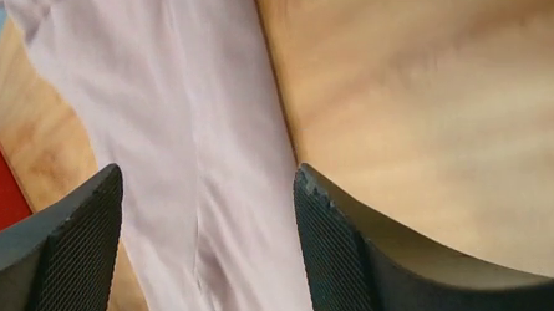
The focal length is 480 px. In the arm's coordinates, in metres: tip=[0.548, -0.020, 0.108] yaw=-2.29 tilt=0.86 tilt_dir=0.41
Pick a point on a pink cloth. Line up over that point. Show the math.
Pink cloth: pixel (131, 1)
Spot straight below the gripper: (362, 84)
Gap right in the image ≈ -0.154 m
Gap up in the image ≈ 0.000 m
Image right, in the arm's axes = (cos(yaw), sin(yaw)) = (cos(-2.29), sin(-2.29)) = (-0.659, -0.752)
Image up, in the arm's axes = (-sin(yaw), cos(yaw)) = (0.752, -0.659)
Move = gap right × image right + gap up × image up = -0.154 × (-0.659, -0.752) + 0.000 × (0.752, -0.659) = (0.101, 0.116) m
New position = tip + move = (0.548, -0.020) + (0.101, 0.116) = (0.649, 0.096) m
Length of the move = √(0.101² + 0.116²) = 0.154 m
Lined up to begin with (within 0.02 m)? 0.154 ≥ 0.02, so no
